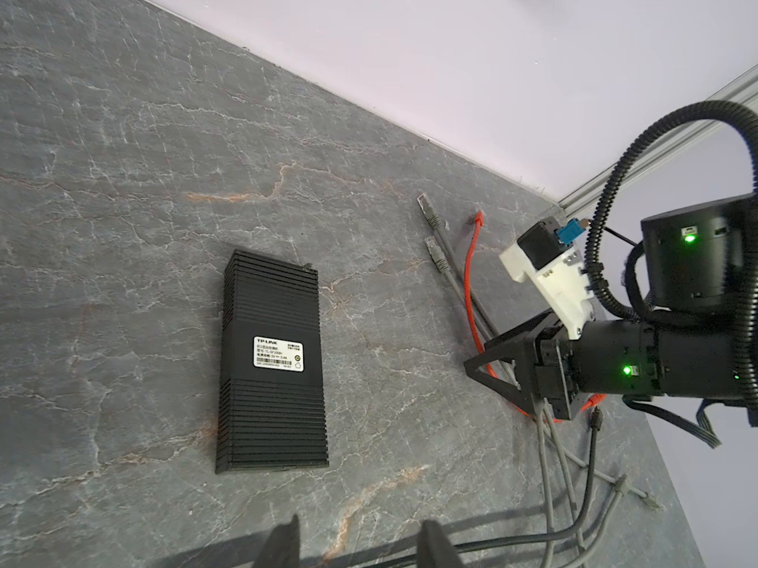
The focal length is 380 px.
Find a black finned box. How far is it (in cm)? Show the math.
Location: (271, 350)
Edge pixels: (271, 258), (271, 468)
Span in the image = 468 - 258 = 210 px
Actual span ≈ 13.8 cm
Distance from the camera = focal length × actual span / span in the image = 380 × 13.8 / 210 = 25.0 cm
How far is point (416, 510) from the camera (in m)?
0.309
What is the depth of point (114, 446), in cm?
21.4
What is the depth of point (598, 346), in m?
0.299
